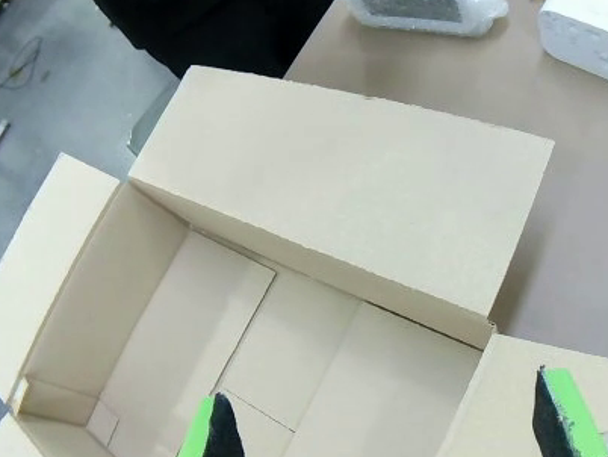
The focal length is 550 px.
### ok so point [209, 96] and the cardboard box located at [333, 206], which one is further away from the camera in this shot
point [209, 96]

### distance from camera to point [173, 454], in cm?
47 cm

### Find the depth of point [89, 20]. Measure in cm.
281 cm

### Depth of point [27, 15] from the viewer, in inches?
131 in

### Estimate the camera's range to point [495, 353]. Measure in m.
0.29 m

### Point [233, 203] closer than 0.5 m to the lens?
yep

